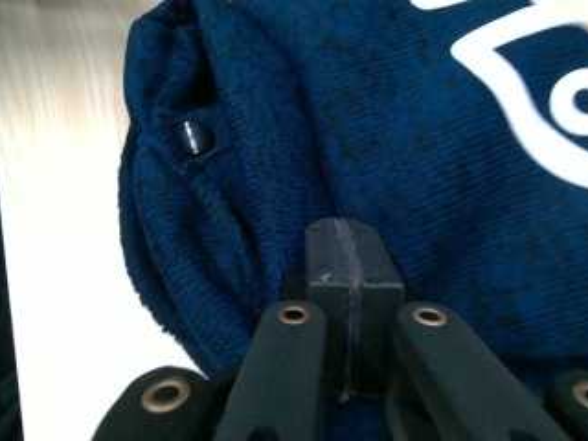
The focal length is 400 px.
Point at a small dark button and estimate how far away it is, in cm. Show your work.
Pixel: (193, 133)
Edges: (180, 144), (210, 130)
Size in pixels = √((210 − 180)² + (144 − 130)²) = 33 px
Real size ≈ 1.1 cm
Depth = focal length × real size ÷ size in pixels = 400 × 1.1 ÷ 33 = 13.3 cm
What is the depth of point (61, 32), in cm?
25.1
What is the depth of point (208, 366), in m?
0.107
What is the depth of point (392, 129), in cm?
13.2
